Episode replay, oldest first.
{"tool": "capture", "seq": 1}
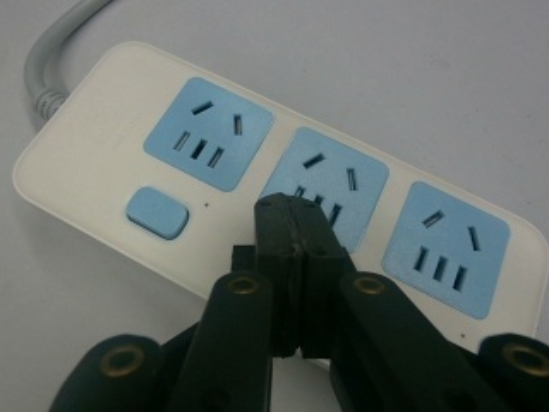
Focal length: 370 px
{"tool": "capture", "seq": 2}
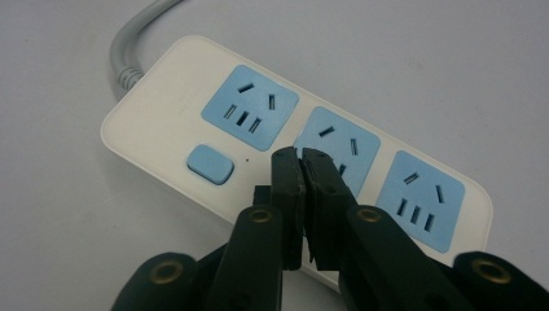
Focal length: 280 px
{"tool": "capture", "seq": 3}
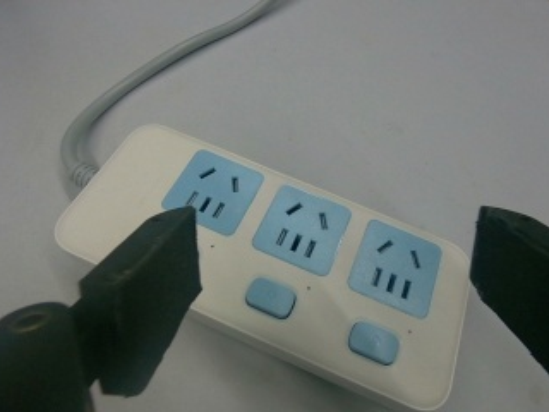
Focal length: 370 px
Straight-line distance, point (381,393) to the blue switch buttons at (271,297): 5.2 centimeters.
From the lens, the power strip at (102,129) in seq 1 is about 12.0 centimeters away.
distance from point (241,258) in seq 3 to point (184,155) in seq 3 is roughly 5.7 centimeters
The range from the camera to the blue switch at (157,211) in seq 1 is 11.1 centimeters.
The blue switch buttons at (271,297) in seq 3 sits 14.2 centimeters from the camera.
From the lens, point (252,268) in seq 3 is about 14.8 centimeters away.
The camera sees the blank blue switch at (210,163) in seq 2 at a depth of 11.4 centimeters.
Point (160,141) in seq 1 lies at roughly 12.0 centimeters from the camera.
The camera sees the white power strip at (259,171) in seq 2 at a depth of 11.6 centimeters.
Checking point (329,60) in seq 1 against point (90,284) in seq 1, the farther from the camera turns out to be point (329,60) in seq 1.
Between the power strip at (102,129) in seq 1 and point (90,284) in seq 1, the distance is 5.5 centimeters.
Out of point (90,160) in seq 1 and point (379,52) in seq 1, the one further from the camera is point (379,52) in seq 1.
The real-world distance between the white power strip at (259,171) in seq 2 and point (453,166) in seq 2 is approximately 11.6 centimeters.
